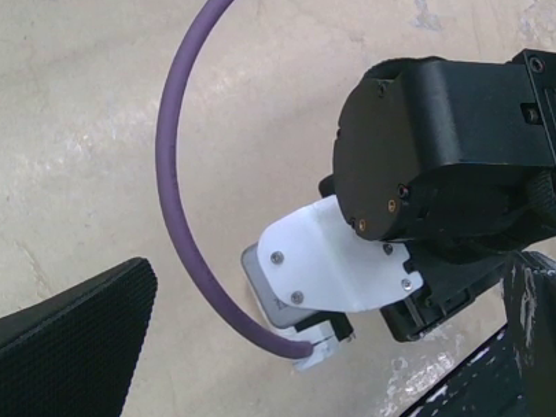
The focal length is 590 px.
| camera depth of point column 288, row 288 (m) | 0.268 |
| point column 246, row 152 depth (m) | 0.423 |
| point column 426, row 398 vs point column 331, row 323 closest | point column 331, row 323 |
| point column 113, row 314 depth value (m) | 0.131 |
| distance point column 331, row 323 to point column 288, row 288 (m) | 0.024 |
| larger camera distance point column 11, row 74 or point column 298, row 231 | point column 11, row 74 |
